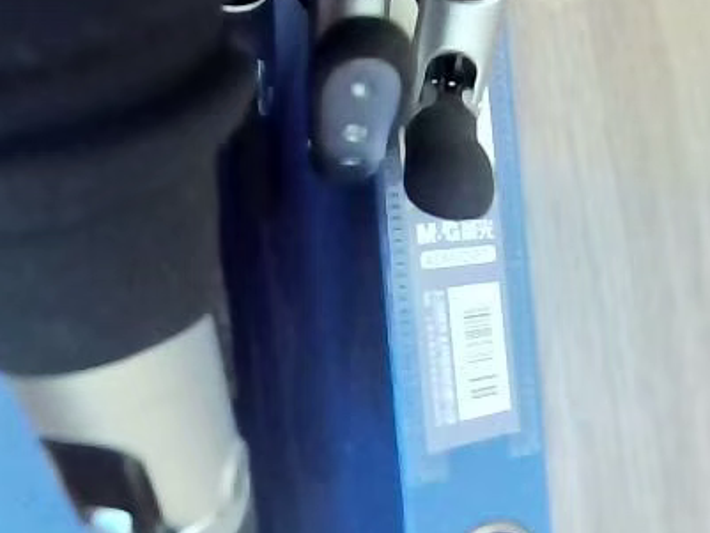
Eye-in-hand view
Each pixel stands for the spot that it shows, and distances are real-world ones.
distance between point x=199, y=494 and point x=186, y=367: 2.1 cm
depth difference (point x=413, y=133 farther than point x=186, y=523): 4.0 cm
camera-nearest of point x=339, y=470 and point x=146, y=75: point x=146, y=75
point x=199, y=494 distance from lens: 7.0 cm
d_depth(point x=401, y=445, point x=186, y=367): 6.5 cm
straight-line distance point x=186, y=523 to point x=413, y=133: 8.1 cm
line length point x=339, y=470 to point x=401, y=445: 2.3 cm
